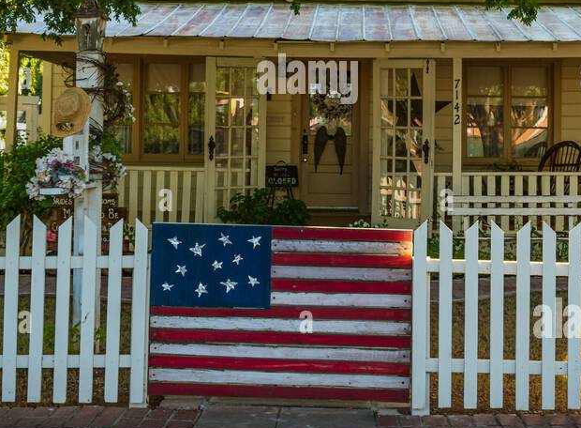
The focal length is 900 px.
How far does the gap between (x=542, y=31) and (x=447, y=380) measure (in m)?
7.65

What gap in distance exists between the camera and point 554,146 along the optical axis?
43.1ft

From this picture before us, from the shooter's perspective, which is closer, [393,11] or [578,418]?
[578,418]

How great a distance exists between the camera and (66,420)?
5223mm

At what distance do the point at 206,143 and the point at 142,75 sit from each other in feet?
8.40

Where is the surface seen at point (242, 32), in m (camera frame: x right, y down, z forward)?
(-0.64, -2.39, 11.68)

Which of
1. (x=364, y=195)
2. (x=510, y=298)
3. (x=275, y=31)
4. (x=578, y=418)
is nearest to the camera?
(x=578, y=418)

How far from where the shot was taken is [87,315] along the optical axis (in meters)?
5.44

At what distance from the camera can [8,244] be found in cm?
530

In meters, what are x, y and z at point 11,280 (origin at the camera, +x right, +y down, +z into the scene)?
(-1.64, 0.38, 5.36)

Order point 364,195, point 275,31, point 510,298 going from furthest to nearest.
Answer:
point 364,195, point 275,31, point 510,298

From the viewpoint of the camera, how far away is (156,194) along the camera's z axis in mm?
12252

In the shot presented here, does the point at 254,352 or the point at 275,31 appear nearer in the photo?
the point at 254,352

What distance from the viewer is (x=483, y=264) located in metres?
5.44

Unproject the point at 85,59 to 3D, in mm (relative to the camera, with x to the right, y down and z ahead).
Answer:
(-1620, -1220, 7034)

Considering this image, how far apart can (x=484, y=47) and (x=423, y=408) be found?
23.5 ft

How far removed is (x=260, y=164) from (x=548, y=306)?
7.74 m

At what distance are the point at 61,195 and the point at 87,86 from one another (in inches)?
35.1

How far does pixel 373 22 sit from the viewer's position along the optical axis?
12.6 metres

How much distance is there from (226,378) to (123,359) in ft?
2.07

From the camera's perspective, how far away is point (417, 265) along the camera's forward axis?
17.6 ft

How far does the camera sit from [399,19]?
1281 centimetres

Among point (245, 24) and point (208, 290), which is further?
point (245, 24)
